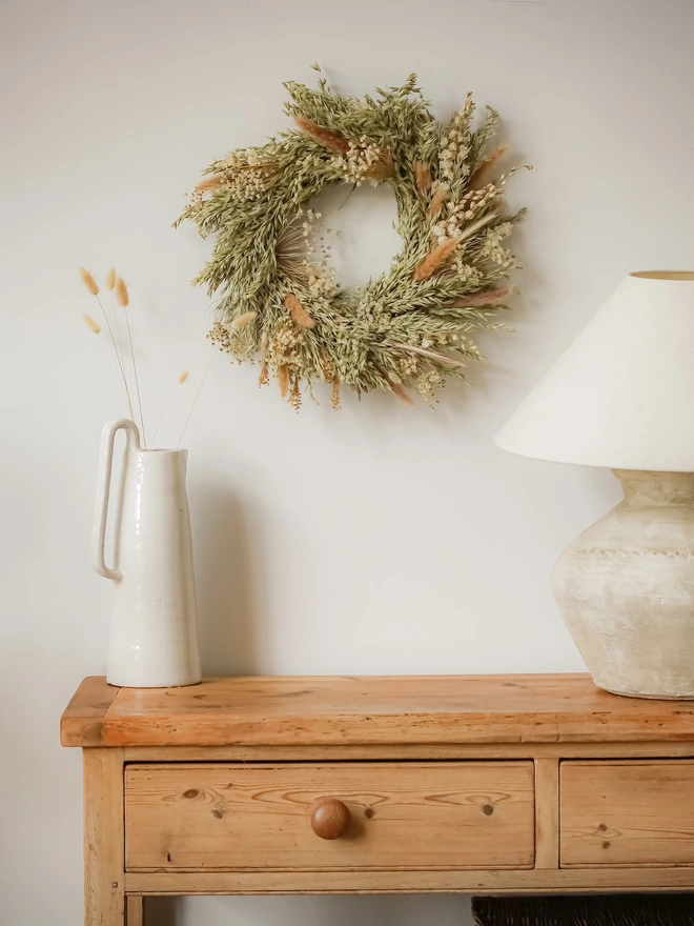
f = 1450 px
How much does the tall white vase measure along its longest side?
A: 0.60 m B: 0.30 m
B
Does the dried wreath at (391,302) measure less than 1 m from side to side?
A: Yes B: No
A
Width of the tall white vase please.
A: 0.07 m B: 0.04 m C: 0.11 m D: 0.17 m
C
